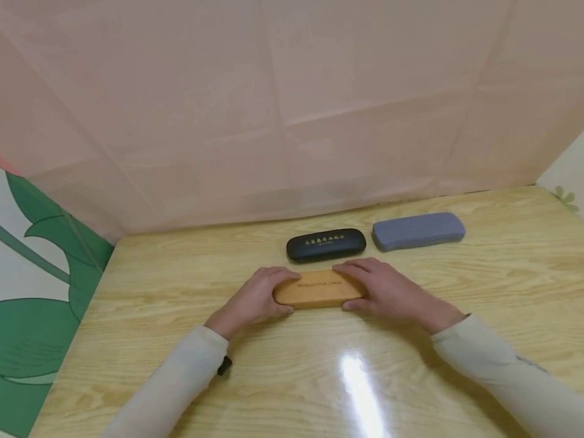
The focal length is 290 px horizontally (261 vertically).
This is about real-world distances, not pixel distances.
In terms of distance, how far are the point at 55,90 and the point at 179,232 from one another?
41.1 centimetres

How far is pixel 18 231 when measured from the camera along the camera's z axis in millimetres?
448

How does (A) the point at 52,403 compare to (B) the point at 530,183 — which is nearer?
(A) the point at 52,403

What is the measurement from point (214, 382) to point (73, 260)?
1.311 ft

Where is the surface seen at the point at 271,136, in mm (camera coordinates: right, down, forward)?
(-35, -157, 494)

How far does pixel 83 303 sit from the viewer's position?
0.564 meters

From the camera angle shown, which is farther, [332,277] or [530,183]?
[530,183]

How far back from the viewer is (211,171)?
1.797ft

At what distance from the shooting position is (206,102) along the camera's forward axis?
0.443 meters

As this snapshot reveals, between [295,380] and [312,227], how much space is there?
34.3 centimetres

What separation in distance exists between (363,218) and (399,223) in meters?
0.086

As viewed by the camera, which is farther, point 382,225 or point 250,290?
point 382,225

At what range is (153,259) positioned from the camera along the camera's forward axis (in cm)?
65.7

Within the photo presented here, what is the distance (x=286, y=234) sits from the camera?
0.661 m

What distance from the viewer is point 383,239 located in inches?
23.03

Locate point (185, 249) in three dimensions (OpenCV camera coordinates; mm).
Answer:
(-255, 81, 664)

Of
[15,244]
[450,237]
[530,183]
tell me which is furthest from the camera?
[530,183]

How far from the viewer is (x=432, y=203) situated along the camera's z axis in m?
0.691

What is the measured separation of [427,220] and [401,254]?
3.52 inches

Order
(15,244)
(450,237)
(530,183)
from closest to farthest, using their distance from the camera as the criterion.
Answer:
(15,244) → (450,237) → (530,183)

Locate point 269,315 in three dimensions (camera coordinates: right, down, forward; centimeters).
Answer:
(-3.6, 17.0, 45.7)

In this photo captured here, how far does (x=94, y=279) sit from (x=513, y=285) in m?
0.821

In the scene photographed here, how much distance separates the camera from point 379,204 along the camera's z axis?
713 millimetres
